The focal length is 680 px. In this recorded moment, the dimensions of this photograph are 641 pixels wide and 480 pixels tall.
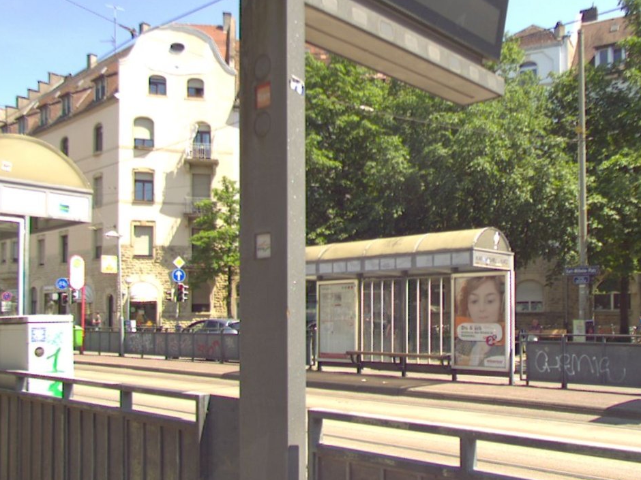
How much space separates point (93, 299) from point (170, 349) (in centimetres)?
2731

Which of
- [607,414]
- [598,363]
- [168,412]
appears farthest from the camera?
[598,363]

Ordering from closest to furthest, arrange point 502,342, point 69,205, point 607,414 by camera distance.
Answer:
point 69,205, point 607,414, point 502,342

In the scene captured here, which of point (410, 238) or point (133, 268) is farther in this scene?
point (133, 268)

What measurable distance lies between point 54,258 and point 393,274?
41.5 meters

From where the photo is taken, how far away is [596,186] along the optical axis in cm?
2365

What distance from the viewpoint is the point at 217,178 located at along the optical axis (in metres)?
45.9

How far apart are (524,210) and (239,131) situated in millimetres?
20182

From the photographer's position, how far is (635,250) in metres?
28.5

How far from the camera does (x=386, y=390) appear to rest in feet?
40.0

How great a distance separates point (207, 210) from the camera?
139ft

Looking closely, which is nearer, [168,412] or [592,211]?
[168,412]

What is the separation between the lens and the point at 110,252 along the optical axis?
1757 inches

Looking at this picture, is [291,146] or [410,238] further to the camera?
[410,238]

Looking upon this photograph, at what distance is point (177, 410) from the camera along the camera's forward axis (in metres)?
10.9

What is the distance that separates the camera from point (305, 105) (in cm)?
273

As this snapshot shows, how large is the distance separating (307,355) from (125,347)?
8769mm

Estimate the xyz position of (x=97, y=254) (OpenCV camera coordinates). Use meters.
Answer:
(-14.98, 1.02, 46.76)

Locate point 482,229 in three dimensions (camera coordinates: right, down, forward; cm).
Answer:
(290, -19, 1208)

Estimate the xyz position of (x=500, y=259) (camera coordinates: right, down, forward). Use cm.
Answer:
(336, 34, 1250)

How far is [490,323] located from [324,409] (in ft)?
13.1

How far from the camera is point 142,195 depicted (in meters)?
45.1

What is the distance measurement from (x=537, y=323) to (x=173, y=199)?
28441mm
